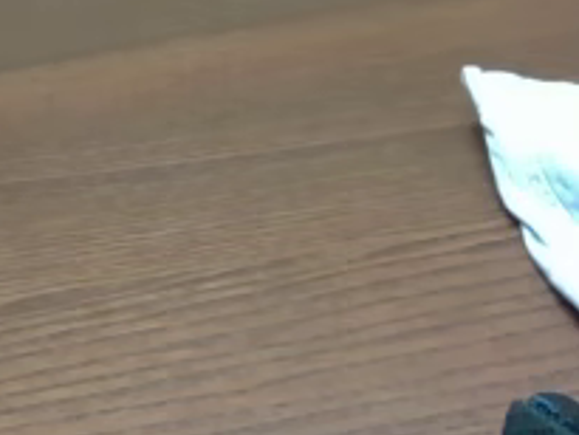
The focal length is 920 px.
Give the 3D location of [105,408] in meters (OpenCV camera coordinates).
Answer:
(-0.070, 0.072, 0.350)

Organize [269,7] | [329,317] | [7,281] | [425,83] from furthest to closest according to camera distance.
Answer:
[269,7]
[425,83]
[7,281]
[329,317]

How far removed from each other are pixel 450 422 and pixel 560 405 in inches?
9.70

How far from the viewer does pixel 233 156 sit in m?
0.490

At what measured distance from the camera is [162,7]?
60.5 cm

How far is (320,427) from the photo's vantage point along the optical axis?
1.108ft

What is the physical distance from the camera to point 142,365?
36.8 centimetres

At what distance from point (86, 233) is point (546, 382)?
0.691 feet

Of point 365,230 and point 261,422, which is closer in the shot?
point 261,422

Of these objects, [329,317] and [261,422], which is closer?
[261,422]

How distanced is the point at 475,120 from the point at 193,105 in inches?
6.11

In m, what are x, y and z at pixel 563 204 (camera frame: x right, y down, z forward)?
(0.109, -0.007, 0.417)

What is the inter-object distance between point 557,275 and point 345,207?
0.323 feet

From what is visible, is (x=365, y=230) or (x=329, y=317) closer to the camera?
(x=329, y=317)

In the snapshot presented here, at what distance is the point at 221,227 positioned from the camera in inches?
17.35

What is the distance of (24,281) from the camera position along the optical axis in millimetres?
415

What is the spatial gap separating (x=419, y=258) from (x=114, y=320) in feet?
0.427

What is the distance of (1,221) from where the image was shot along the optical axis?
45.9 centimetres

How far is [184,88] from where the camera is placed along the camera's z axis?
56.2 cm

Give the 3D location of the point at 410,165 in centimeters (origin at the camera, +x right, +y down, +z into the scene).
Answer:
(5.6, -2.6, 47.2)

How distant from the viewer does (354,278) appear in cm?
40.3

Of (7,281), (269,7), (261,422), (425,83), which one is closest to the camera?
(261,422)

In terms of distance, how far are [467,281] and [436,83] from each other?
17.3 cm
